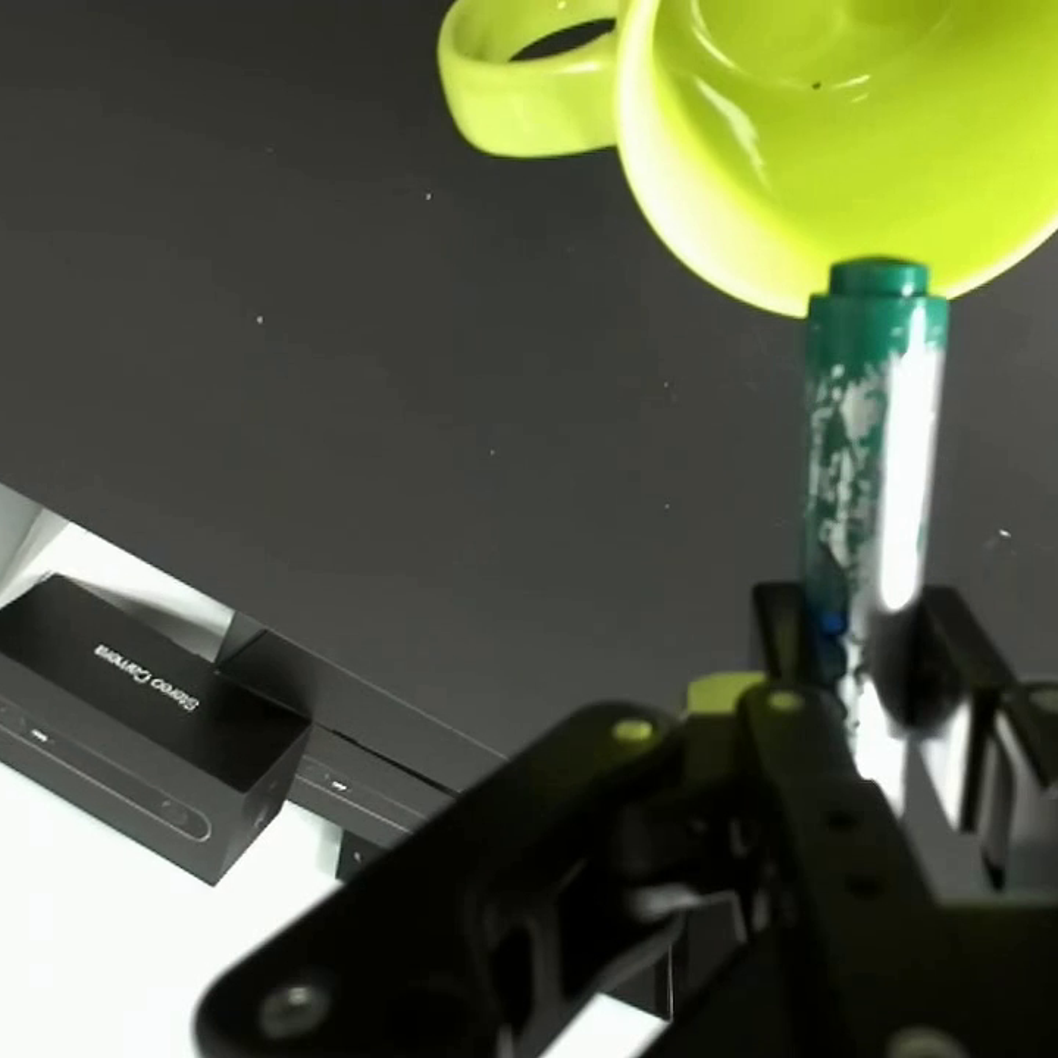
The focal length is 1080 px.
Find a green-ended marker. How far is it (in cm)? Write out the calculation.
Location: (876, 318)
Edges: (803, 524), (924, 535)
Size in pixels = √((924 − 803)² + (535 − 524)²) = 121 px
Real size ≈ 1.7 cm
Distance = focal length × real size / size in pixels = 1080 × 1.7 / 121 = 15.2 cm
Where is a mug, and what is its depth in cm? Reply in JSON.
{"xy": [836, 130], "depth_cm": 24.3}
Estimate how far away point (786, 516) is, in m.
0.387
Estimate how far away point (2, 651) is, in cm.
65.9
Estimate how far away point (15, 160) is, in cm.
28.7
